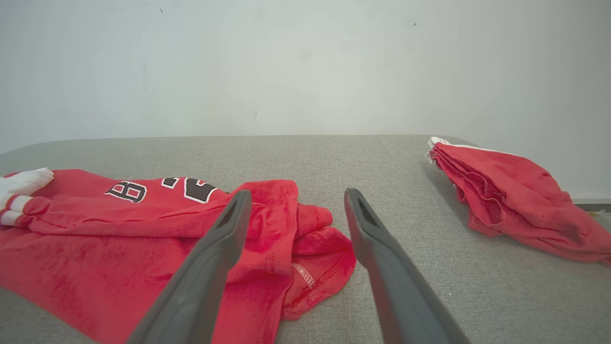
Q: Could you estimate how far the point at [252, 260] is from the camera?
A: 6.5 inches
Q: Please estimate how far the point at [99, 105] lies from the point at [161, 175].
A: 20.6 inches
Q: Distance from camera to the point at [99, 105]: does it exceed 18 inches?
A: yep
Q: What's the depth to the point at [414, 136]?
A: 18.7 inches
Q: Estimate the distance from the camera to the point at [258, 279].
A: 6.7 inches
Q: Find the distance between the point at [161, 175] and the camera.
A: 12.8 inches
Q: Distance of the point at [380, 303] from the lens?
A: 2.7 inches
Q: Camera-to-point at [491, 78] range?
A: 21.5 inches
